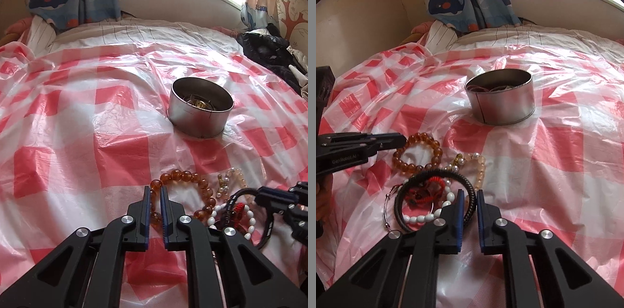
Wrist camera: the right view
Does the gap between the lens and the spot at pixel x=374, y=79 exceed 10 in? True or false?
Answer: True.
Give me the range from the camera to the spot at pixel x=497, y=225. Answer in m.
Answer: 0.074 m.
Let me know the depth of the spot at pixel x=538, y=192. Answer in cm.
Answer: 11.3 cm.
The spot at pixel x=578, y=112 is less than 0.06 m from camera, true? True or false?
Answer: False.
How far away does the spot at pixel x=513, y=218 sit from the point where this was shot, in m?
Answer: 0.109 m.
